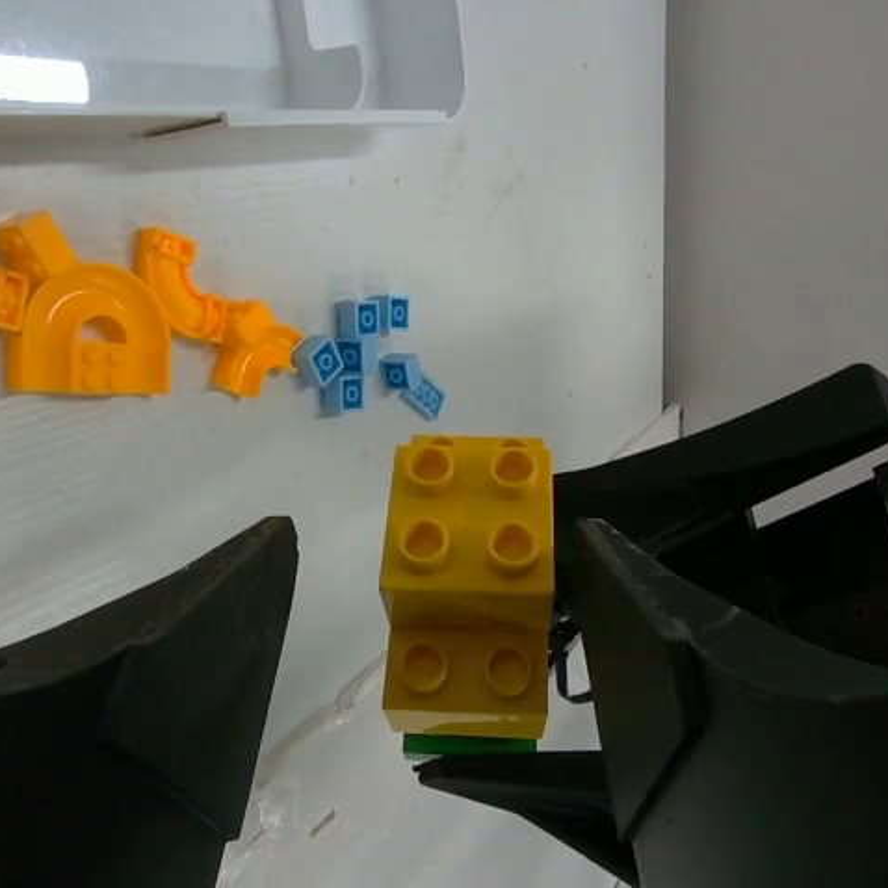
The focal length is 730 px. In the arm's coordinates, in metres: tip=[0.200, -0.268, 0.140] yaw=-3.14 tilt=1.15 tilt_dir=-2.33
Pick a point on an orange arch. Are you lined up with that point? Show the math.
Orange arch: at (49, 357)
Spot straight below the gripper: (73, 467)
Gap right in the picture ≈ -0.008 m
Gap up in the picture ≈ 0.034 m
Picture right, in the arm's axes = (cos(yaw), sin(yaw)) = (cos(-3.14), sin(-3.14)) = (-1.000, -0.002)
Picture up, in the arm's axes = (-sin(yaw), cos(yaw)) = (0.002, -1.000)
Move = gap right × picture right + gap up × picture up = -0.008 × (-1.000, -0.002) + 0.034 × (0.002, -1.000) = (0.008, -0.034) m
Goal = tip + move = (0.200, -0.268) + (0.008, -0.034) = (0.208, -0.302) m
Length of the move = √(0.008² + (-0.034)²) = 0.035 m
Lined up (within 0.02 m)? 0.035 ≥ 0.02, so no
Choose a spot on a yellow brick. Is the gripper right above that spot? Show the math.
Yellow brick: at (454, 682)
Spot straight below the gripper: (73, 467)
Gap right in the picture ≈ -0.008 m (measured in the arm's xy plane; from this camera angle, the point appears right of the landing spot)
Gap up in the picture ≈ -0.027 m
Picture right, in the arm's axes = (cos(yaw), sin(yaw)) = (cos(-3.14), sin(-3.14)) = (-1.000, -0.002)
Picture up, in the arm's axes = (-sin(yaw), cos(yaw)) = (0.002, -1.000)
Move = gap right × picture right + gap up × picture up = -0.008 × (-1.000, -0.002) + (-0.027) × (0.002, -1.000) = (0.008, 0.027) m
Goal = tip + move = (0.200, -0.268) + (0.008, 0.027) = (0.208, -0.241) m
Length of the move = √(0.008² + 0.027²) = 0.028 m
Lined up (within 0.02 m)? 0.028 ≥ 0.02, so no
